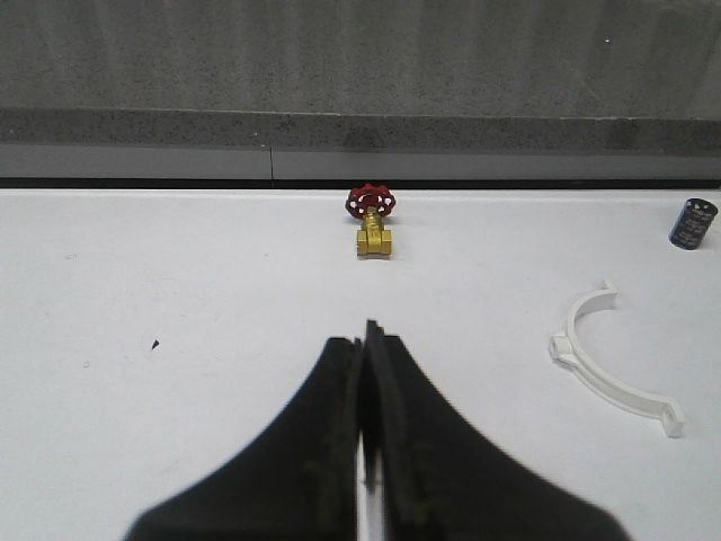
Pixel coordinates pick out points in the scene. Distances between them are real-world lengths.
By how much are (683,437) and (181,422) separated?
0.36 m

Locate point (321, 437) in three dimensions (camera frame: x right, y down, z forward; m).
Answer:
(-0.006, 0.027, 0.079)

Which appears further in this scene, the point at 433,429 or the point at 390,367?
the point at 390,367

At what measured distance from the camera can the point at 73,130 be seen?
0.57 m

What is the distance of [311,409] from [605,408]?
39.4 cm

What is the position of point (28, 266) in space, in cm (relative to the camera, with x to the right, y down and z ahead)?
(-30.8, 1.9, 51.7)

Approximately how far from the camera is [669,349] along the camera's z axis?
466 millimetres

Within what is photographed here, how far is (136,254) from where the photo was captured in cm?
53.7

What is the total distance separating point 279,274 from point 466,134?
250 millimetres

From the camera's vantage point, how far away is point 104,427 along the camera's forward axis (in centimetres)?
39.1

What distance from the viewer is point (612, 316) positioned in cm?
49.5

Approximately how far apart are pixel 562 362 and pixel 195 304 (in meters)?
0.31

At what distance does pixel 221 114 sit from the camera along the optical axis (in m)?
0.57

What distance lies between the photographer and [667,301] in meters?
0.51

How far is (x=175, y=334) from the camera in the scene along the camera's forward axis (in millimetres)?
460

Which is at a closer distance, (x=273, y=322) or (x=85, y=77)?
(x=273, y=322)

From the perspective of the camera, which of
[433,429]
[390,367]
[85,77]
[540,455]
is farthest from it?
[85,77]

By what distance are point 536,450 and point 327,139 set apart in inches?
14.31

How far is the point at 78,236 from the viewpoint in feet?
1.82

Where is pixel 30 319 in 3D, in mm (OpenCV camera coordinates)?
(-276, 62, 466)

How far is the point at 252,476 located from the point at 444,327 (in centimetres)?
42.1

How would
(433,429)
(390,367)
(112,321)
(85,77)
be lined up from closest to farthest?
(433,429) < (390,367) < (112,321) < (85,77)

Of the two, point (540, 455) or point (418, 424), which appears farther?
point (540, 455)
